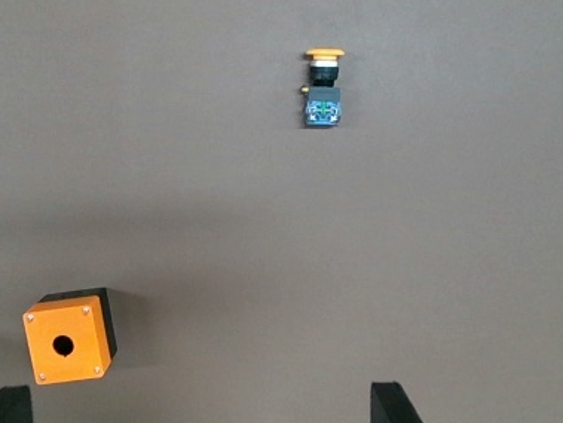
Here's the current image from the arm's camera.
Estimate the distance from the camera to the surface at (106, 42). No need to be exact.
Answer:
59 cm.
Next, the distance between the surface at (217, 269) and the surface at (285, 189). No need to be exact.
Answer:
12 cm.
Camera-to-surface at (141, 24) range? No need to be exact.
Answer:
59 cm.
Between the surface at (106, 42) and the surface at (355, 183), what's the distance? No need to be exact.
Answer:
30 cm.
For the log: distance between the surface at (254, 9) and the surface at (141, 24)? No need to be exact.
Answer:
12 cm.
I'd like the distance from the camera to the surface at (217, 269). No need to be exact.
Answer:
63 cm.
